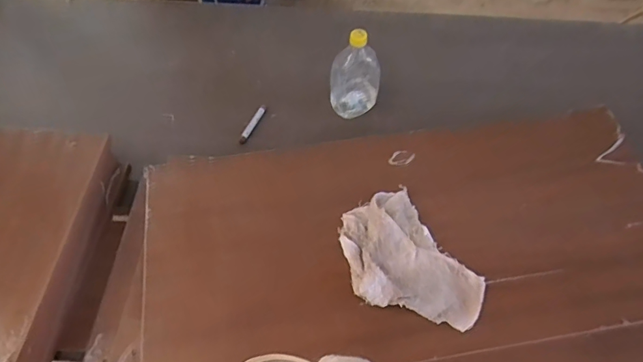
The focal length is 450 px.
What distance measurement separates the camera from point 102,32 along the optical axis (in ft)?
3.542

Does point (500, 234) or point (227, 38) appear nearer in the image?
point (500, 234)

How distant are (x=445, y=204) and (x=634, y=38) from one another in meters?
0.595

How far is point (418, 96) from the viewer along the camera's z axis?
3.580ft

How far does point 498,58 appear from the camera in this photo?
1.052 m

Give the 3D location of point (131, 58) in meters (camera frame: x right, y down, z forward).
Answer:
(-0.437, -0.282, 1.044)

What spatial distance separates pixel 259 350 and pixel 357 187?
0.303 metres

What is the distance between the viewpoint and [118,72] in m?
1.019

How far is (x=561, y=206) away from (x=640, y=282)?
0.518 feet

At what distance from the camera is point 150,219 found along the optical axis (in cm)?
74.4

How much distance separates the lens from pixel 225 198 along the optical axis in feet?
2.460

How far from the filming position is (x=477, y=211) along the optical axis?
0.767m

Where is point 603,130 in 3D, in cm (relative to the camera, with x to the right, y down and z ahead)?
(50.3, -9.0, 79.8)

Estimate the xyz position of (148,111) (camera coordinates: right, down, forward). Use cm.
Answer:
(-35.9, -14.5, 93.8)

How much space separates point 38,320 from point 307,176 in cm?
44.2

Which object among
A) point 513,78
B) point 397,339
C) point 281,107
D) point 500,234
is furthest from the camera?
point 513,78

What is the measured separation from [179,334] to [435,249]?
0.405 meters

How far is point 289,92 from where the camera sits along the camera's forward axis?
3.121 ft

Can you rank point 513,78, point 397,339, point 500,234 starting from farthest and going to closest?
1. point 513,78
2. point 500,234
3. point 397,339

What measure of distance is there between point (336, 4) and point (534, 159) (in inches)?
56.71

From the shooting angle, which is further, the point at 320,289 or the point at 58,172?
the point at 58,172

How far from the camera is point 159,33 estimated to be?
1084mm

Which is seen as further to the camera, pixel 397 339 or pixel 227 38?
pixel 227 38
